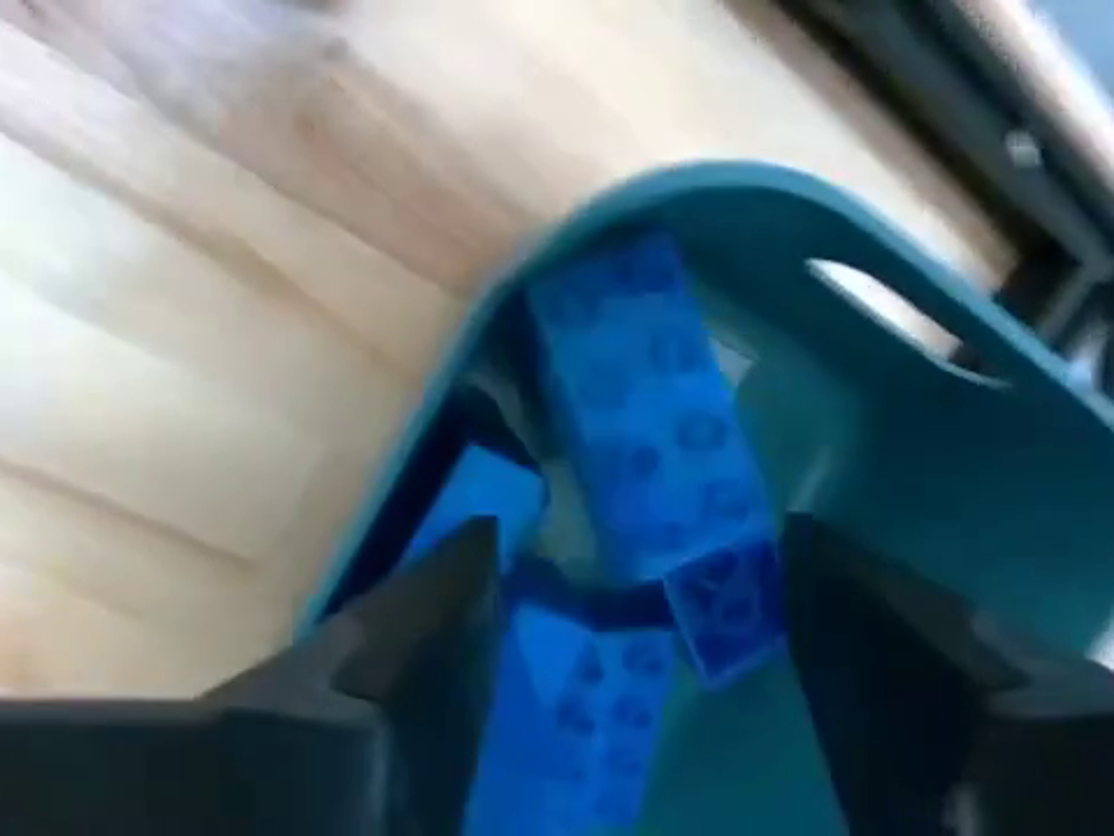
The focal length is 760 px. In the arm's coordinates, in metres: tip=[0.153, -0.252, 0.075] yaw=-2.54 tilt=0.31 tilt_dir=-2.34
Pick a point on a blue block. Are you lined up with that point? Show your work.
Blue block: at (637, 395)
Spot straight below the gripper: (516, 417)
Gap right in the picture ~ 0.012 m
Gap up in the picture ~ 0.015 m
Picture right, in the arm's axes = (cos(yaw), sin(yaw)) = (cos(-2.54), sin(-2.54)) = (-0.824, -0.566)
Picture up, in the arm's axes = (-sin(yaw), cos(yaw)) = (0.566, -0.824)
Move = gap right * picture right + gap up * picture up = 0.012 * (-0.824, -0.566) + 0.015 * (0.566, -0.824) = (-0.001, -0.019) m
New position = tip + move = (0.153, -0.252) + (-0.001, -0.019) = (0.152, -0.271) m
Length of the move = sqrt((-0.001)**2 + (-0.019)**2) = 0.019 m
Lined up (within 0.02 m)? 0.019 < 0.02, so yes
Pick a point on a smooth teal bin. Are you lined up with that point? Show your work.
Smooth teal bin: at (982, 474)
Spot straight below the gripper: (516, 417)
Gap right in the picture ~ 0.094 m
Gap up in the picture ~ -0.009 m
Picture right, in the arm's axes = (cos(yaw), sin(yaw)) = (cos(-2.54), sin(-2.54)) = (-0.824, -0.566)
Picture up, in the arm's axes = (-sin(yaw), cos(yaw)) = (0.566, -0.824)
Move = gap right * picture right + gap up * picture up = 0.094 * (-0.824, -0.566) + (-0.009) * (0.566, -0.824) = (-0.083, -0.046) m
New position = tip + move = (0.153, -0.252) + (-0.083, -0.046) = (0.070, -0.298) m
Length of the move = sqrt((-0.083)**2 + (-0.046)**2) = 0.095 m
Lined up (within 0.02 m)? 0.095 >= 0.02, so no
